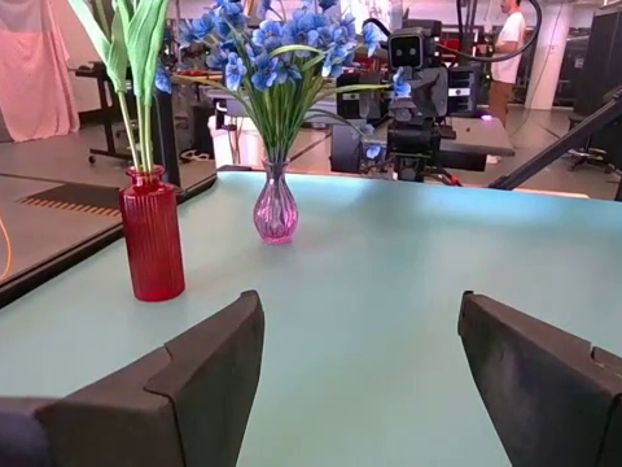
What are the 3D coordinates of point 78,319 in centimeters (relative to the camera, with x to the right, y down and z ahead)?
(-21.9, 8.1, 40.2)

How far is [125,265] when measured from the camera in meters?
0.505

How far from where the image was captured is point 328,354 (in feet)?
1.191

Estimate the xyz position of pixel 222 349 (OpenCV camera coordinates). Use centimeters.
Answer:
(-1.6, 2.0, 7.4)

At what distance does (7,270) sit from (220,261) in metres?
2.276

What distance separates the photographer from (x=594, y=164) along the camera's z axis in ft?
14.946

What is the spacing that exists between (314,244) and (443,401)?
297 millimetres

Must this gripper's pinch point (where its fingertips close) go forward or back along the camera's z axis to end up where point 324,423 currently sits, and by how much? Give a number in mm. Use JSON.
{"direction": "forward", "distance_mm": 185}

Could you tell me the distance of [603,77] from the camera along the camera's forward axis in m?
4.492

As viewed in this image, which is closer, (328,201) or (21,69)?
(328,201)

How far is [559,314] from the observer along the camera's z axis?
419 mm

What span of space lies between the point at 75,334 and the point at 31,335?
0.037 m

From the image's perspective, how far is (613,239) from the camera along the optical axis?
594mm

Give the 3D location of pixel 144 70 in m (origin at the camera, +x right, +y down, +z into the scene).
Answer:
(-0.148, -0.145, 0.379)

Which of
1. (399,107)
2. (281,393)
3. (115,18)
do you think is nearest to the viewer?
(281,393)

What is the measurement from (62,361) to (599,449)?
15.31 inches

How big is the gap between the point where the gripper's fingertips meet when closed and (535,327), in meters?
0.041

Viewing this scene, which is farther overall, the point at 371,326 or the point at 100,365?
the point at 371,326

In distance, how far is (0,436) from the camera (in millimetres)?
36

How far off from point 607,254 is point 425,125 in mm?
329

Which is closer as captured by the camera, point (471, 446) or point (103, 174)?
point (471, 446)

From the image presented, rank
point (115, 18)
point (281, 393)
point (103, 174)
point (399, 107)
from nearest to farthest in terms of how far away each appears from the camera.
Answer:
point (281, 393), point (115, 18), point (399, 107), point (103, 174)

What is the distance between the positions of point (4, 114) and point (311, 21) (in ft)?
18.029

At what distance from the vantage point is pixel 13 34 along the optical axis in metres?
4.554

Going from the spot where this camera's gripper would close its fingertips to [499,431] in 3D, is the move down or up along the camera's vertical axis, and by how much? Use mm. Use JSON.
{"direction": "down", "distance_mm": 22}

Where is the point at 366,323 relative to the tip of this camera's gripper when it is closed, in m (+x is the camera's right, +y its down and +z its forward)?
(0.039, 0.067, 0.295)

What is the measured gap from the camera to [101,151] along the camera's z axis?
434.5cm
